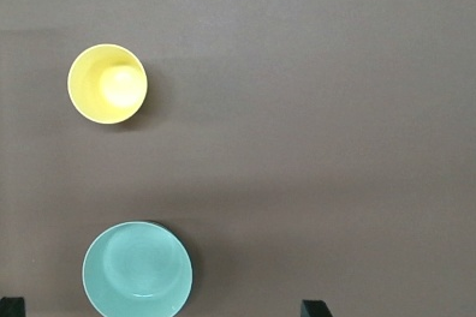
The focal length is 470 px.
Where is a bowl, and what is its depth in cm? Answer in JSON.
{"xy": [136, 269], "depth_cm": 54.8}
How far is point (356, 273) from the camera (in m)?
0.541
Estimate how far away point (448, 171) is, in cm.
52.4
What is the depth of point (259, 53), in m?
0.516
